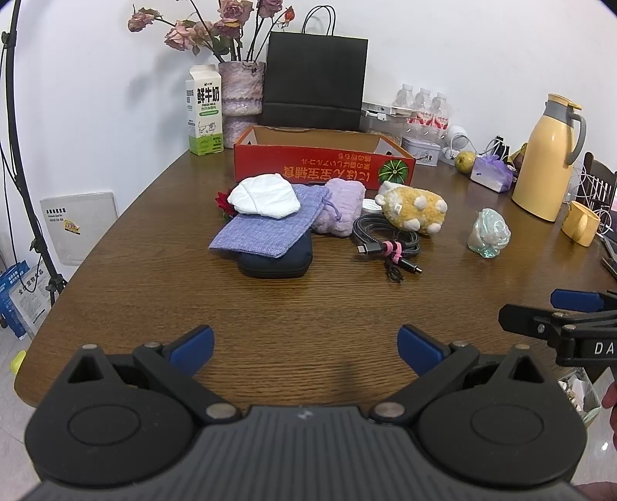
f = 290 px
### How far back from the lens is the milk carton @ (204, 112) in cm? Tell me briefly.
60.2 centimeters or so.

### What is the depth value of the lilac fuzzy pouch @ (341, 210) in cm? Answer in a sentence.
I'd say 34.5 centimeters.

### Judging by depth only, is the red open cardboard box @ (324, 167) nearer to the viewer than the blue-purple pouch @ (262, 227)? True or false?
false

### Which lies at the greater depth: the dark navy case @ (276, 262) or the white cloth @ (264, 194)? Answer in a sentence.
It's the white cloth.

